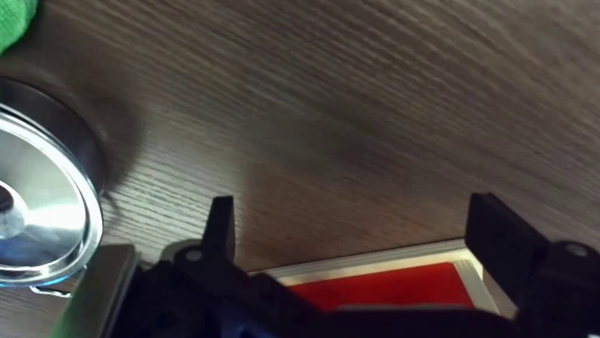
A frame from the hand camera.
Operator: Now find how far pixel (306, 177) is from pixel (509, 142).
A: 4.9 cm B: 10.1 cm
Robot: B
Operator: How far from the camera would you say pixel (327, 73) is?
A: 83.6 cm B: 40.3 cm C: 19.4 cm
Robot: C
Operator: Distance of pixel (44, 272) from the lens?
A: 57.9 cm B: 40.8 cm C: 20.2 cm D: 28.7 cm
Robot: C
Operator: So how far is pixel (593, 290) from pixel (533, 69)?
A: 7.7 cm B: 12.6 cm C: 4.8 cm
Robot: B
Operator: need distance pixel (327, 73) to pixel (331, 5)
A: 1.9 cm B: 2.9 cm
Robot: B
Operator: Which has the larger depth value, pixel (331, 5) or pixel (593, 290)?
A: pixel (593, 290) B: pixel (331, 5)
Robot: B
